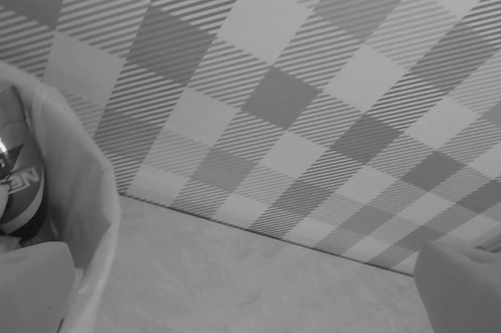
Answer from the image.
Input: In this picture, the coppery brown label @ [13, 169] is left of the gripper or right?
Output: Left.
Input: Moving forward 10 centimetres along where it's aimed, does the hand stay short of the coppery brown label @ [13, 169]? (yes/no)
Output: Yes.
